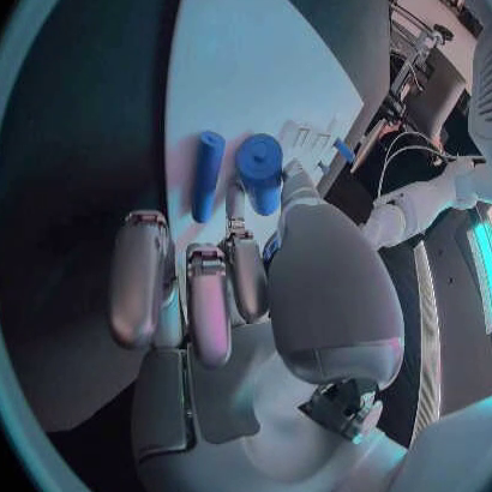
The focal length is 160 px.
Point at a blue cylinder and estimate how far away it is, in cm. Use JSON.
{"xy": [210, 149], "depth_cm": 8.5}
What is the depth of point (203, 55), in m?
0.054
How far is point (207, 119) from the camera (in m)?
0.079
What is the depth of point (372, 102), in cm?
35.2
